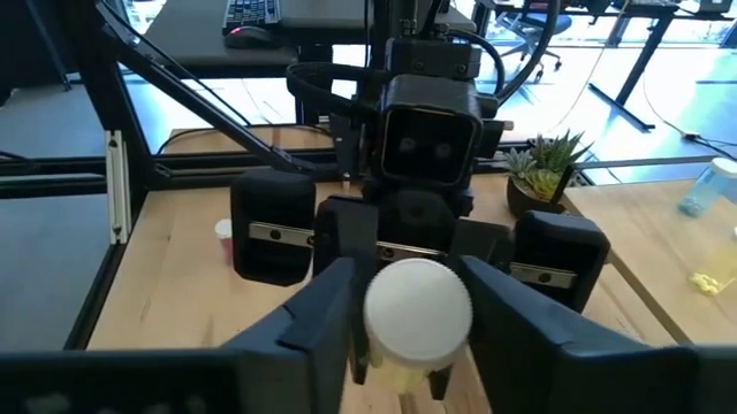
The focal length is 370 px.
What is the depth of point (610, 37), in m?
3.511
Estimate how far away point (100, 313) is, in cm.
42.0
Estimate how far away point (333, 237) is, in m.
0.180
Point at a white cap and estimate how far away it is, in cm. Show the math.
Location: (417, 301)
Edges: (418, 259), (418, 367)
Size in the image = 367 − 259 = 108 px
Actual size ≈ 2.5 cm
Depth = focal length × actual size / size in the image = 370 × 2.5 / 108 = 8.6 cm
